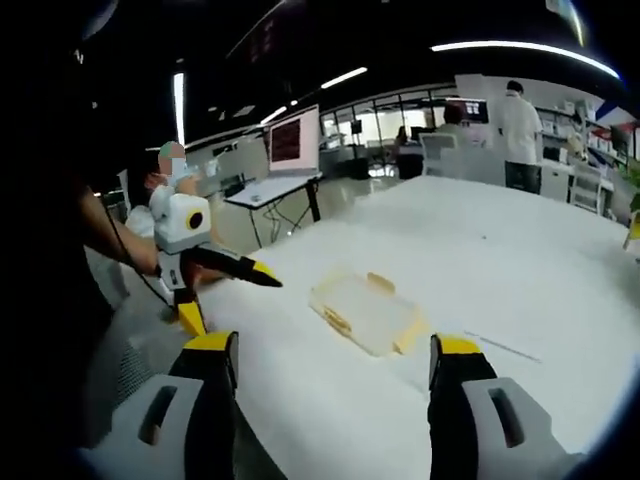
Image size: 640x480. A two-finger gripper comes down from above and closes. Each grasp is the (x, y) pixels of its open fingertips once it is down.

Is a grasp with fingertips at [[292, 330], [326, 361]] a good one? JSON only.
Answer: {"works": false, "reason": "misses"}

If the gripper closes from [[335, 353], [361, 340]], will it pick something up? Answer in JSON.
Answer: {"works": false, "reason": "misses"}

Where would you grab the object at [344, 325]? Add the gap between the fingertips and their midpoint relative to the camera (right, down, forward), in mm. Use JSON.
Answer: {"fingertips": [[321, 313], [355, 338]], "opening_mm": 76, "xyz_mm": [15, 119, 296]}

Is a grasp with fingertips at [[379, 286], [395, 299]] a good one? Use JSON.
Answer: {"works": false, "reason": "finger_hits_object"}

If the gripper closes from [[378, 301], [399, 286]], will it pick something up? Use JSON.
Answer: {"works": true}

